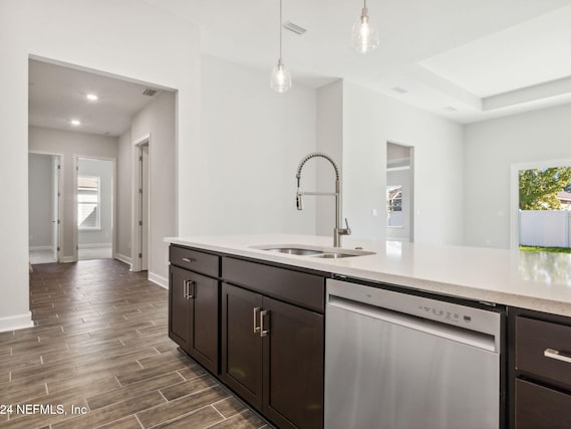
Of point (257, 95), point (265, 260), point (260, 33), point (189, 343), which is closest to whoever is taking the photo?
point (265, 260)

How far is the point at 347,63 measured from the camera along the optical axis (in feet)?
15.8

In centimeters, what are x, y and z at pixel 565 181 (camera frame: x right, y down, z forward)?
(521, -62, 621)

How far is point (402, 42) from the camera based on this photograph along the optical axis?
422cm

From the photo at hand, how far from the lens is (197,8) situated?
3647 mm

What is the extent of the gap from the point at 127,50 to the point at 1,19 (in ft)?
3.25

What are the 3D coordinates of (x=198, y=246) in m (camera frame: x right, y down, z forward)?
(-0.54, 0.20, 2.14)

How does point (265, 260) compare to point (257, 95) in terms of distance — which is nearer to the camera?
point (265, 260)

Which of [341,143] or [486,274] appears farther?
[341,143]

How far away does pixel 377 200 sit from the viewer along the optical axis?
5.79m

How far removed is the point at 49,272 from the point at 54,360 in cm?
426

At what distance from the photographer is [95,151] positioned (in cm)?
778

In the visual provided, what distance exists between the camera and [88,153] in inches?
304

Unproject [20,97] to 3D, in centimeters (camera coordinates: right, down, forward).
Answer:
(-232, -102, 309)

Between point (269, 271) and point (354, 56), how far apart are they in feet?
13.1

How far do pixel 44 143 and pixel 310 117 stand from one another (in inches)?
220

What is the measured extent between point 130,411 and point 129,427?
0.15 m

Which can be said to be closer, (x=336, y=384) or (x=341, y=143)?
(x=336, y=384)

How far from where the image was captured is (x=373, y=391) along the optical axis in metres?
1.11

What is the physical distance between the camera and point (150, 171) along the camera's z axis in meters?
5.36

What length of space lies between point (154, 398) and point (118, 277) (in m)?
4.05

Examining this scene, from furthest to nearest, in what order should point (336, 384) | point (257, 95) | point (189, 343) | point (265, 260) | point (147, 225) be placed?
point (147, 225) > point (257, 95) > point (189, 343) > point (265, 260) > point (336, 384)

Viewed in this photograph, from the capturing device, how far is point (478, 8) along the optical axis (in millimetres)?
3482
